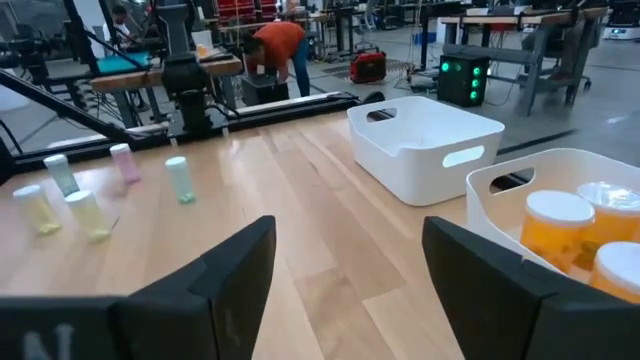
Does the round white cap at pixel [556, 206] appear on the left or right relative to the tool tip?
Right
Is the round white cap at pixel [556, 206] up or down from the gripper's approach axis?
Down
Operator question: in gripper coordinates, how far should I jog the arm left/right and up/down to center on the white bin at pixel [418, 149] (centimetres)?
9.6 centimeters to the right, then 3.5 centimeters down
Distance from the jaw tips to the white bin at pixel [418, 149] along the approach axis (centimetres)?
24.4 centimeters
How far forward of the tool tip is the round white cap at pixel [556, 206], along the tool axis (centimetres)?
14.2 centimeters
